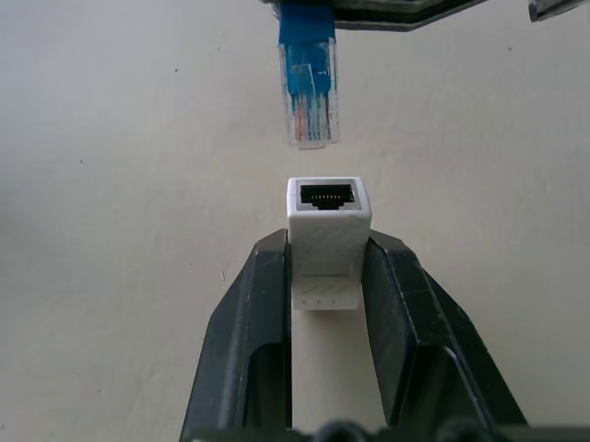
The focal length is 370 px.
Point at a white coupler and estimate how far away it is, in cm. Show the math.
Pixel: (327, 241)
Endpoints: (289, 243), (366, 243)
Span in pixels = 366 - 289 = 77 px
True span ≈ 1.9 cm
Distance from the camera = focal length * true span / span in pixels = 370 * 1.9 / 77 = 9.1 cm
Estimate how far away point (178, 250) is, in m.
0.112
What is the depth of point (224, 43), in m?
0.159
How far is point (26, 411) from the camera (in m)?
0.088
